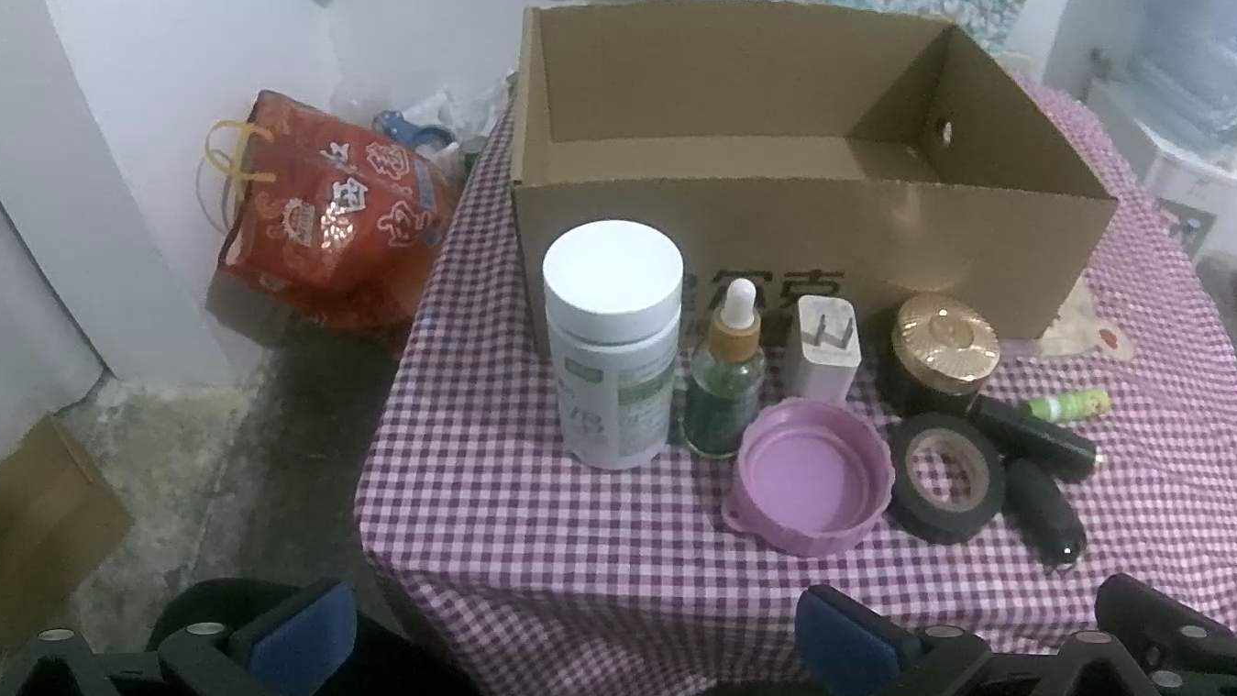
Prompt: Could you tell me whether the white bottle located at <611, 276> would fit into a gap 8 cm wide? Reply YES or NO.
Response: YES

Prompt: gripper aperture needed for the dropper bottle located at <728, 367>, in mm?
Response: 29 mm

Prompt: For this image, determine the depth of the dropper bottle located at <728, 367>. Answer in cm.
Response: 25.9 cm

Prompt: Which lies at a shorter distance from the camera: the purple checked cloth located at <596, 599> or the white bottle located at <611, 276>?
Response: the white bottle

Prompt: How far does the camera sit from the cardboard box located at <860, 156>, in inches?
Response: 17.0 in

